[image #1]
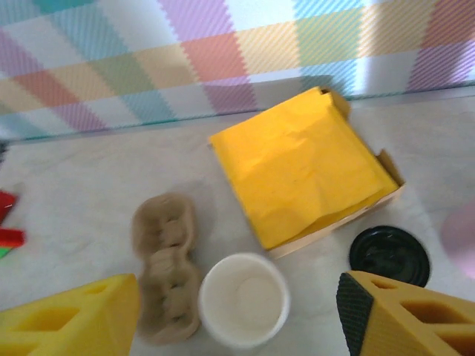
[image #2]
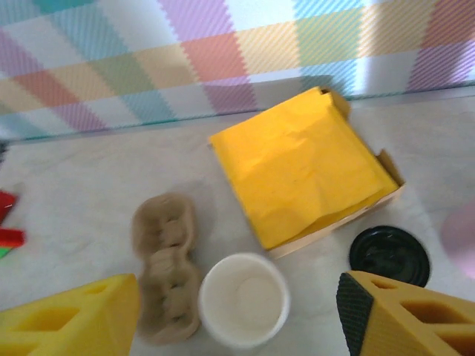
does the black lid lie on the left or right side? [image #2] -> Right.
